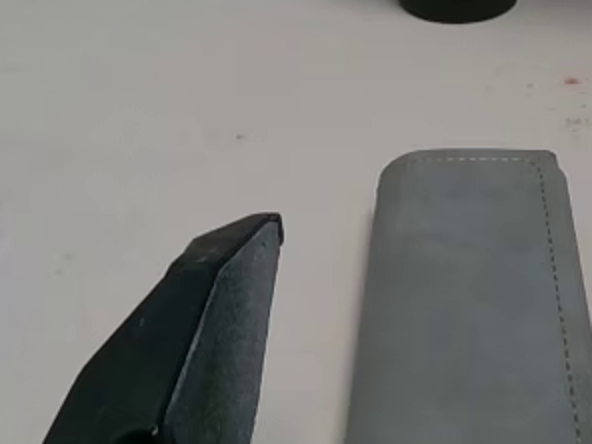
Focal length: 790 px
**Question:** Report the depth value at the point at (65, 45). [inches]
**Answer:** About 14.9in from the camera.

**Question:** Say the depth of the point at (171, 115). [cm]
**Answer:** 32.0cm or so.

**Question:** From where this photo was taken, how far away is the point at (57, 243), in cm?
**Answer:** It's about 27.0cm away.

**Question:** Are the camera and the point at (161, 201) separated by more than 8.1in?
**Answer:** yes

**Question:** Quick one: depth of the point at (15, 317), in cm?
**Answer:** Estimated at 24.6cm.

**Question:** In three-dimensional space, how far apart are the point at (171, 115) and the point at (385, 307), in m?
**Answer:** Straight line: 0.158m.

